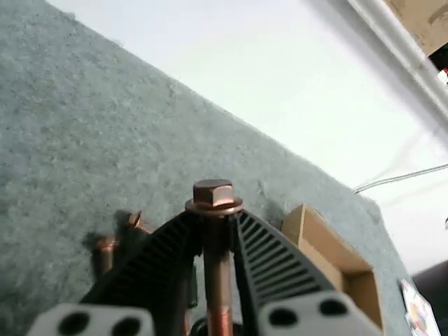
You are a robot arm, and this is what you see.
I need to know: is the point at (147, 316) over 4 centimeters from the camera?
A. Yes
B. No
A
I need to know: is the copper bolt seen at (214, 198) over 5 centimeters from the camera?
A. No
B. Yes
B
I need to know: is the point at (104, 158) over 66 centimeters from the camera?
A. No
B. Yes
A
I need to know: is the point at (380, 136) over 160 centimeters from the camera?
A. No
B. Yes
A
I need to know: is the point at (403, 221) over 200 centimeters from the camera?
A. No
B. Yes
A
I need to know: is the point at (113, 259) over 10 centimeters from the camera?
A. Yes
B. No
A
